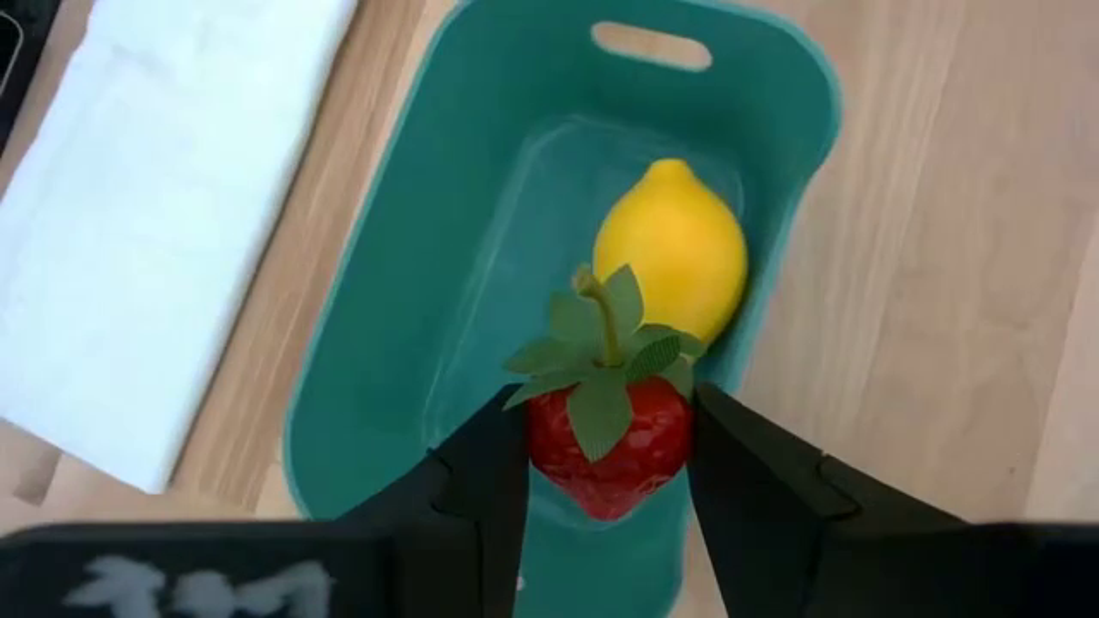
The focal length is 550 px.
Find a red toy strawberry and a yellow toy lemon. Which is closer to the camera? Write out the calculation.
Red toy strawberry: at (608, 387), depth ≈ 9.3 cm
Yellow toy lemon: at (670, 232), depth ≈ 14.4 cm
Compare the depths: 9.3 < 14.4
Closer: red toy strawberry
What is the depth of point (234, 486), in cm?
20.6
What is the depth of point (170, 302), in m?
0.216
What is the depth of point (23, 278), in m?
0.230
